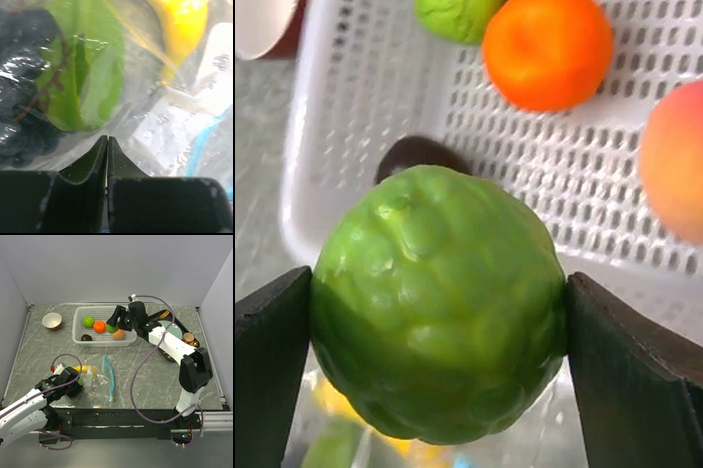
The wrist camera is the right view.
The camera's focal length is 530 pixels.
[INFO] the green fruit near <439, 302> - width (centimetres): 6.7
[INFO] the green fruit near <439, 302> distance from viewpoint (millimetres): 118
